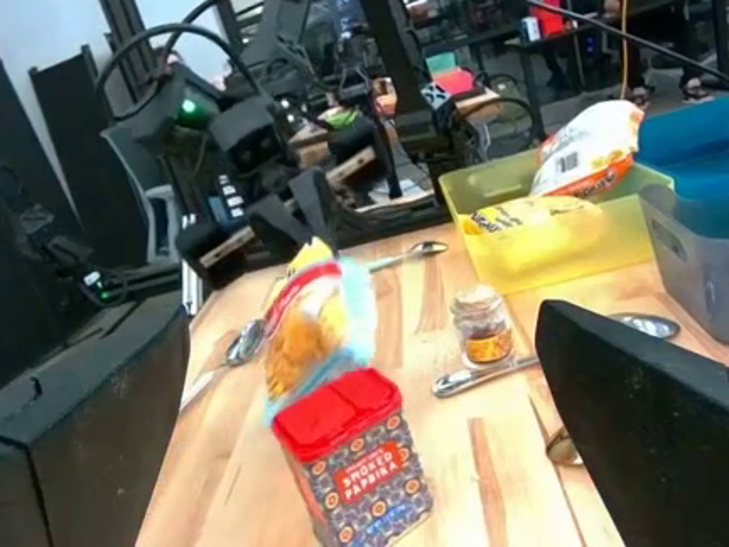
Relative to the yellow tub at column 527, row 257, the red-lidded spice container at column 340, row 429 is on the left in the image.
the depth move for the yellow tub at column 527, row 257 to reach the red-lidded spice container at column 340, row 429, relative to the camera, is closer
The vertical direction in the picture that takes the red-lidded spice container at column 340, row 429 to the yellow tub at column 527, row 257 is up.
